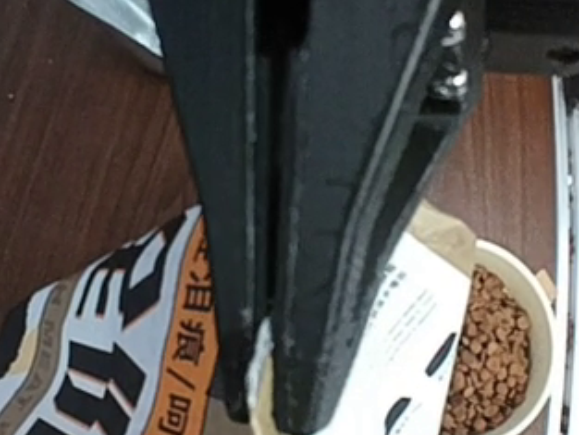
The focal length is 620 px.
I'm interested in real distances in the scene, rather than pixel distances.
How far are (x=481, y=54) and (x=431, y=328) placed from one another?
10.8 centimetres

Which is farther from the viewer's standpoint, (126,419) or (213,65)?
(126,419)

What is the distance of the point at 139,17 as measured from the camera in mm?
379

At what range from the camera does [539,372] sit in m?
0.356

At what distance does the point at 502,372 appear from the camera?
0.351 m

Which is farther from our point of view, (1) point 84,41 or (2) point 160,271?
(1) point 84,41

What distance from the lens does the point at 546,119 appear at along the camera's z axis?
0.470 metres

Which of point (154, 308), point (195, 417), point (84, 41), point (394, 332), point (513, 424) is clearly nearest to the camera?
point (195, 417)

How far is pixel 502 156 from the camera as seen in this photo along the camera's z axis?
1.477ft

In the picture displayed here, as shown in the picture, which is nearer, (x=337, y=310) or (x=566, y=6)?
(x=337, y=310)

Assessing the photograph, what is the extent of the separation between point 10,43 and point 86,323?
1.021ft

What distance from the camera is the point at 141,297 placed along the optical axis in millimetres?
162

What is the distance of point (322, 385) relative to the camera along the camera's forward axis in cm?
8.7

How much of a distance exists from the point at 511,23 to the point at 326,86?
5.8 centimetres

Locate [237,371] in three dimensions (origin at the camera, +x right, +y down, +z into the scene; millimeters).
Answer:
(-7, 22, 87)

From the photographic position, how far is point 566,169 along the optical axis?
0.459 m

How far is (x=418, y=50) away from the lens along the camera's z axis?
74 millimetres

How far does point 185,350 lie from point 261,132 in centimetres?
7.5

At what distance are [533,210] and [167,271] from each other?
35.4 centimetres

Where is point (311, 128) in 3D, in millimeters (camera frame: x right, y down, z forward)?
(3, -11, 79)

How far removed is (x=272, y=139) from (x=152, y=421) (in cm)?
8.7

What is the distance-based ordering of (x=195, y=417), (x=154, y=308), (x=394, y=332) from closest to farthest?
1. (x=195, y=417)
2. (x=154, y=308)
3. (x=394, y=332)

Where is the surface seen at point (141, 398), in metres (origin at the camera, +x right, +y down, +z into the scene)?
(-0.036, 0.045, 0.147)
